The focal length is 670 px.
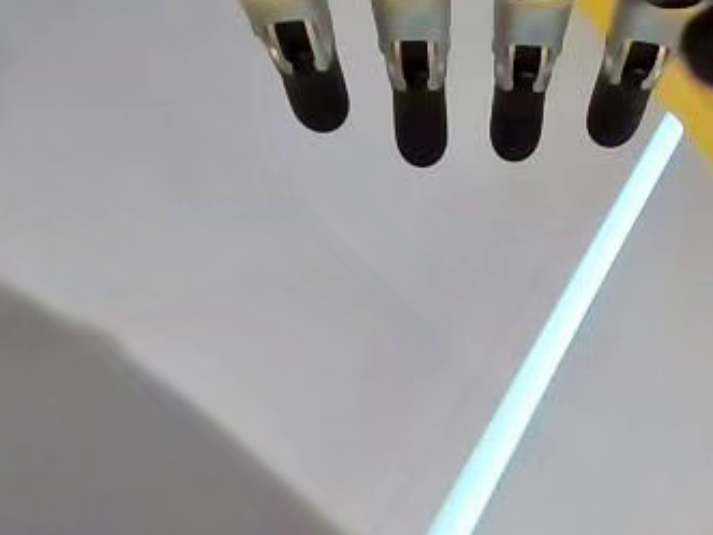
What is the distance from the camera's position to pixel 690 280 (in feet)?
2.75

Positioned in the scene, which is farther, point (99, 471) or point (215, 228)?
point (215, 228)

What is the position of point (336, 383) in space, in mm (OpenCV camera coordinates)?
(-18, 106, 614)

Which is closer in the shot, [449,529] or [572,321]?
[449,529]

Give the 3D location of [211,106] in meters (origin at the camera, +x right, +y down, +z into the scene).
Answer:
(-0.127, -0.143, 0.655)

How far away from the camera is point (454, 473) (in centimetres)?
62.8

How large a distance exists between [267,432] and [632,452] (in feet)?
1.38

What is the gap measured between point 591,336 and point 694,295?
19.8 centimetres

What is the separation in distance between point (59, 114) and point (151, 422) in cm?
26.1

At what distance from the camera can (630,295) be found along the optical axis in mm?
787

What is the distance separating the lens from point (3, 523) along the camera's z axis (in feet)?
1.63

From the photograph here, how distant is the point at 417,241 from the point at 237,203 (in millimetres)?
179

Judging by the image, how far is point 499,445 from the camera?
25.95 inches

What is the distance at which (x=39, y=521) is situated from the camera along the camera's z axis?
1.651 feet

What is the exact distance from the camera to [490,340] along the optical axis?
691 millimetres

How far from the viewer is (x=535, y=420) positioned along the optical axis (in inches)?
26.81

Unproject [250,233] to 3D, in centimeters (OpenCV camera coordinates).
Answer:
(-9.3, -2.9, 63.1)

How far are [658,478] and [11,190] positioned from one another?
694mm

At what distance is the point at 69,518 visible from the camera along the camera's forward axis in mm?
510

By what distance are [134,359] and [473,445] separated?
1.044ft

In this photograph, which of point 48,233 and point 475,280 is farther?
point 475,280

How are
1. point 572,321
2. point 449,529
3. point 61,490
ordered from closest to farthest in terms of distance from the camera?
point 61,490
point 449,529
point 572,321

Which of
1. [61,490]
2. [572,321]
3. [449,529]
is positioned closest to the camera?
[61,490]
